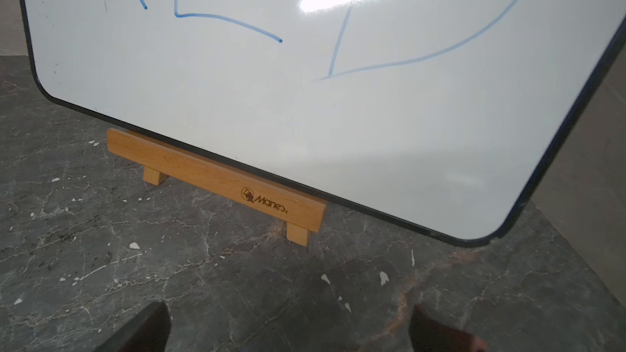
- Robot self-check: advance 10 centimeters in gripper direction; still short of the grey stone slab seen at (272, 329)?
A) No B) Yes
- A
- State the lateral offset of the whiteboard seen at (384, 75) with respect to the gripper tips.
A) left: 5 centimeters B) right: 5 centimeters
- B
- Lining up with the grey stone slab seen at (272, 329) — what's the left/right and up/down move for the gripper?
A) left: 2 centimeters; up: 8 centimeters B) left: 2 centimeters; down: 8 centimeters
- B
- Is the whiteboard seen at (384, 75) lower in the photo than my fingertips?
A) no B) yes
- A
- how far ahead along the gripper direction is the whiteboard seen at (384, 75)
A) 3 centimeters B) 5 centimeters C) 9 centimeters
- C
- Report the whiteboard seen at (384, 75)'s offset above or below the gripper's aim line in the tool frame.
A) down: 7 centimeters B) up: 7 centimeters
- B
